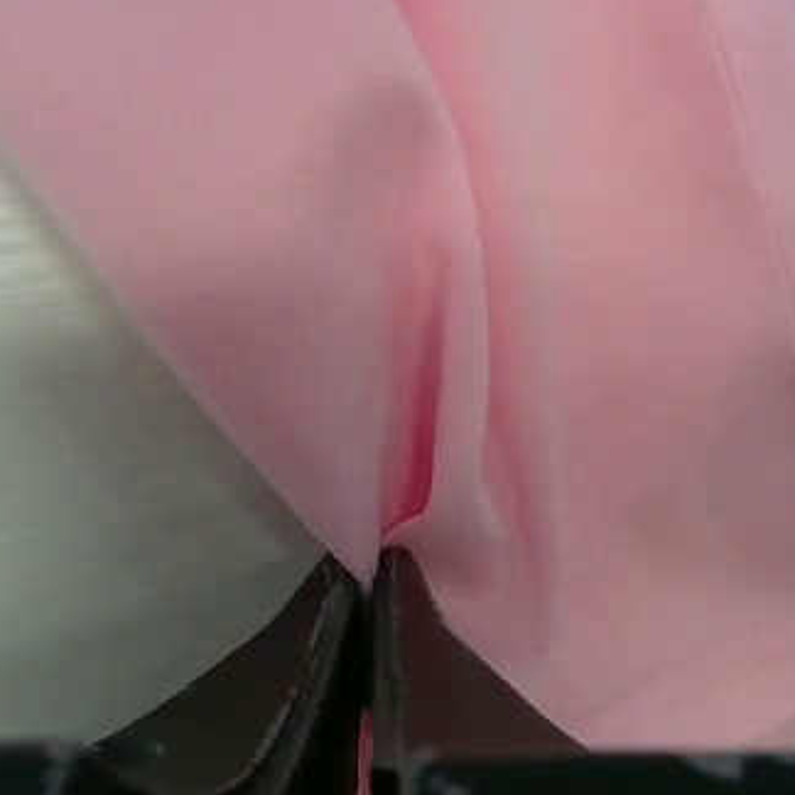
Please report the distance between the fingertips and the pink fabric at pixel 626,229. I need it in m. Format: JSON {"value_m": 0.072}
